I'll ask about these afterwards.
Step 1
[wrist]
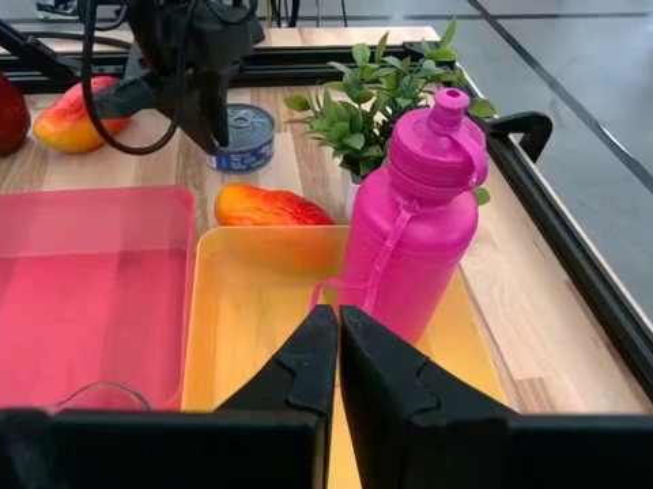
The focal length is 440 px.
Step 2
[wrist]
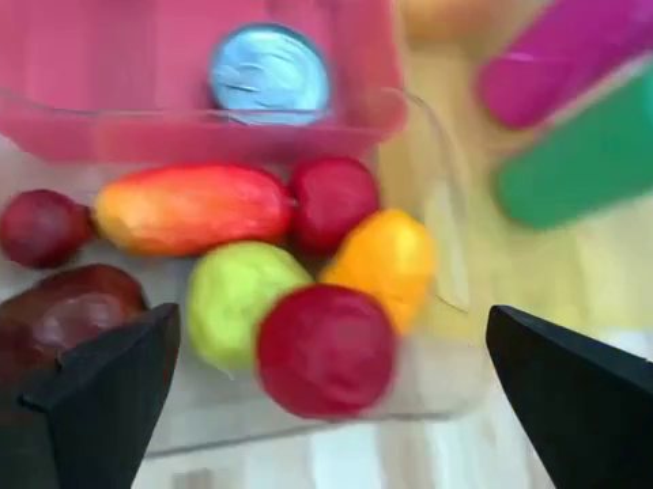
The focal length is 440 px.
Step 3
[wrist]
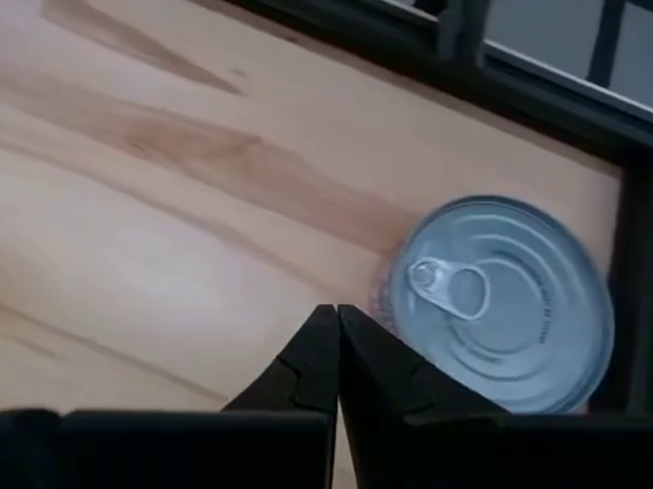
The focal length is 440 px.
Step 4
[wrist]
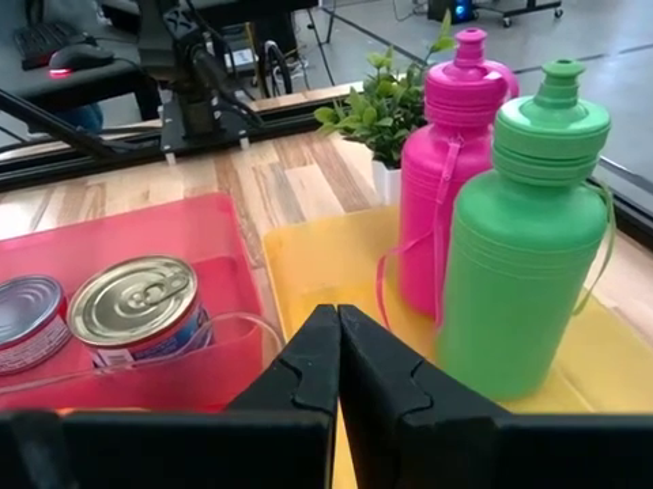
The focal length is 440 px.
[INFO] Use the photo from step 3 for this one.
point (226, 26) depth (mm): 222
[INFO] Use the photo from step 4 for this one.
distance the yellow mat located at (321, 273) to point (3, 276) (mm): 286
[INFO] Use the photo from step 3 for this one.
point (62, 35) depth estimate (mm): 203
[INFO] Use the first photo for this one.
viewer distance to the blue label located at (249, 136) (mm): 466
